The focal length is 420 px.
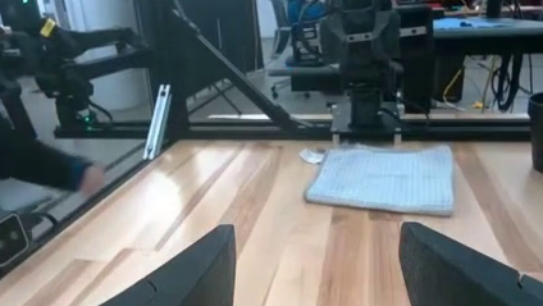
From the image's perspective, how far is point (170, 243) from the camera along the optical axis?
462 mm

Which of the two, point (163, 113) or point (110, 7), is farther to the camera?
point (110, 7)

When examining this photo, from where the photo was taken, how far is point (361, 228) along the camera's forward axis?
46.6cm

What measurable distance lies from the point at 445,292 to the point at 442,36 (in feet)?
3.668

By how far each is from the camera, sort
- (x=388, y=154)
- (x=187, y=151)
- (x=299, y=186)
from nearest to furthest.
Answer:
(x=299, y=186)
(x=388, y=154)
(x=187, y=151)

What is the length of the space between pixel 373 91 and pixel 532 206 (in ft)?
1.058

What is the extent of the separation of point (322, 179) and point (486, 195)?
210 millimetres

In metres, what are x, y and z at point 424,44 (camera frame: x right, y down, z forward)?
(0.206, -0.146, 0.561)

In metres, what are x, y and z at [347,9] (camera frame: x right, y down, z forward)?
(0.103, -0.193, 0.564)

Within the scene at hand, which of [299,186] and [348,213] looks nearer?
[348,213]

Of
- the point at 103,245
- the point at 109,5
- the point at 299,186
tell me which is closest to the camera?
the point at 103,245

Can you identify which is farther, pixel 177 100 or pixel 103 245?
pixel 177 100

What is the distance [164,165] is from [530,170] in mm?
555

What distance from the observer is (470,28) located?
106.5cm

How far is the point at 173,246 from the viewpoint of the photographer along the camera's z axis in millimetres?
456

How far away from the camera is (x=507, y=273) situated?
0.074 metres

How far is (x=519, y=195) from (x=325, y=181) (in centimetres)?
24.4

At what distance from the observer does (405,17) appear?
1.826 ft

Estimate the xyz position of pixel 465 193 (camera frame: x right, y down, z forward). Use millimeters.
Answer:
(249, 53, 527)

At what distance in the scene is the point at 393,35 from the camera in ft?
1.777

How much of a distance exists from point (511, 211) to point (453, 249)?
463 mm

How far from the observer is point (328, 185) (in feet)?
1.834

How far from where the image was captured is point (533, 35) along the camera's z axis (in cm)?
104.1
